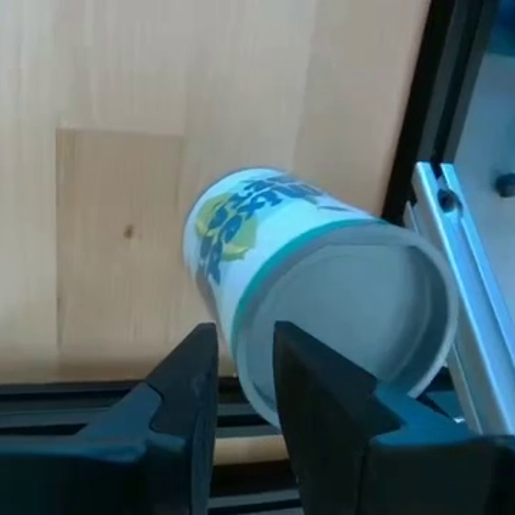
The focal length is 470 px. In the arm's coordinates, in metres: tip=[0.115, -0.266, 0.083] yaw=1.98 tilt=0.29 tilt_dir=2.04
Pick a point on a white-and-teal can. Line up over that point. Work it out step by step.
White-and-teal can: at (296, 259)
Where the gripper would land: (156, 237)
Gap right in the picture ~ 0.020 m
Gap up in the picture ~ 0.015 m (as if seen from straight overhead; perspective puts the point's pixel below the landing spot)
Picture right, in the arm's axes = (cos(yaw), sin(yaw)) = (cos(1.98), sin(1.98)) = (-0.398, 0.917)
Picture up, in the arm's axes = (-sin(yaw), cos(yaw)) = (-0.917, -0.398)
Move = gap right * picture right + gap up * picture up = 0.020 * (-0.398, 0.917) + 0.015 * (-0.917, -0.398) = (-0.022, 0.012) m
New position = tip + move = (0.115, -0.266) + (-0.022, 0.012) = (0.093, -0.254) m
Distance to move = sqrt((-0.022)**2 + 0.012**2) = 0.025 m
Lined up before the move (within 0.02 m)? 0.025 >= 0.02, so no
